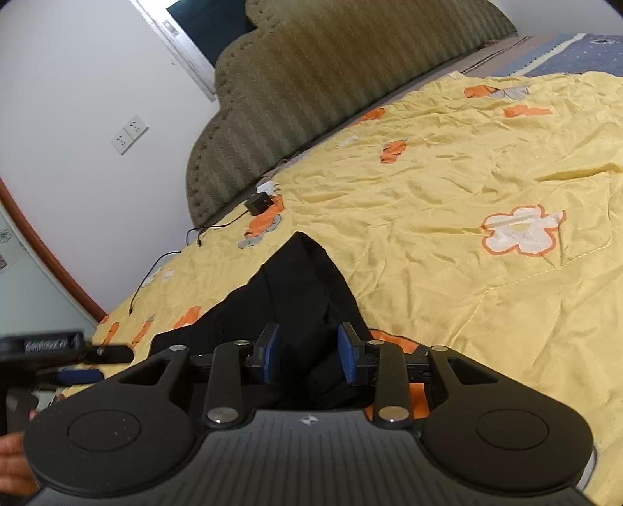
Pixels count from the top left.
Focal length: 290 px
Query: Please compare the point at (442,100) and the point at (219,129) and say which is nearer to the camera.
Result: point at (442,100)
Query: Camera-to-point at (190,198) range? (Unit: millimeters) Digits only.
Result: 1126
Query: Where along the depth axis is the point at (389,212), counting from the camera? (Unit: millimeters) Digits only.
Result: 299
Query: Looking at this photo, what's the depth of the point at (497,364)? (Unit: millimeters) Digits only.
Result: 120
